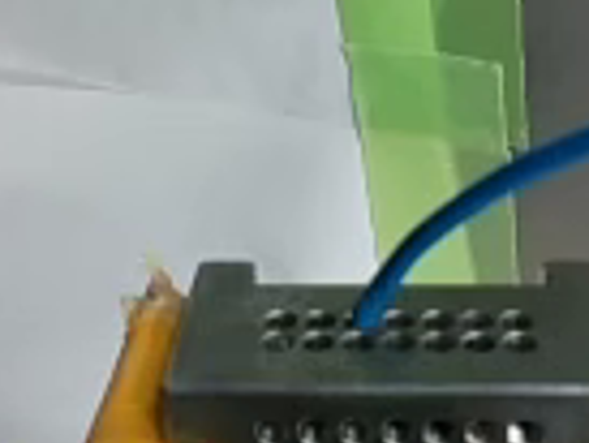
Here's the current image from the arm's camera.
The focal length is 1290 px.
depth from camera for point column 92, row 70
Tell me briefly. Roughly 35.9 cm from the viewpoint.
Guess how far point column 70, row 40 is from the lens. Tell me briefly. Close to 35.6 cm.
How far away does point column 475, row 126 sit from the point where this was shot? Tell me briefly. The camera is 30.8 cm from point column 475, row 126.
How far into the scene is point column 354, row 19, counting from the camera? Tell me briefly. Looks like 30.0 cm.
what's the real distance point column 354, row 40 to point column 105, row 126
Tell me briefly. About 9.9 cm apart.
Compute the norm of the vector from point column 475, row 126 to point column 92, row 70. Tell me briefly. I get 11.3 cm.
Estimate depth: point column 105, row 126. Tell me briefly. Roughly 37.4 cm from the viewpoint.
